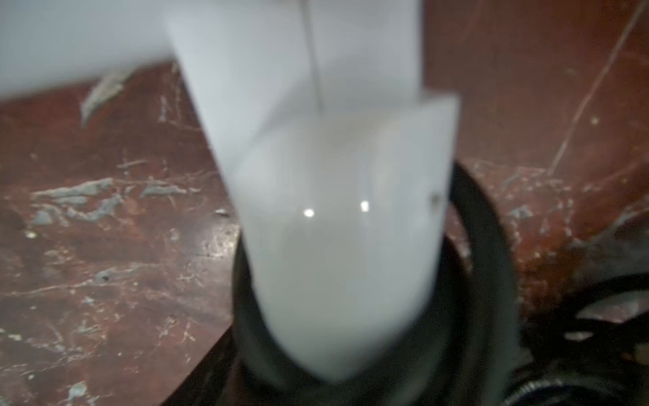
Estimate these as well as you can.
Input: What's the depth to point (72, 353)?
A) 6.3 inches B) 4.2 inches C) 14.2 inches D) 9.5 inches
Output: B
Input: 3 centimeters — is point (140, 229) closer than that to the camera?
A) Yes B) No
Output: B
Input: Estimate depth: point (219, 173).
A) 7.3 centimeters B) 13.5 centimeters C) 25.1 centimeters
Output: A
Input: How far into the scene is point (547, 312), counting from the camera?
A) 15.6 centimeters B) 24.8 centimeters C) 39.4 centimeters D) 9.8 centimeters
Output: D
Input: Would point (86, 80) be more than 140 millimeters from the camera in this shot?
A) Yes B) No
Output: B
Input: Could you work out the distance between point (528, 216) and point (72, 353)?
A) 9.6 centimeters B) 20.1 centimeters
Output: B
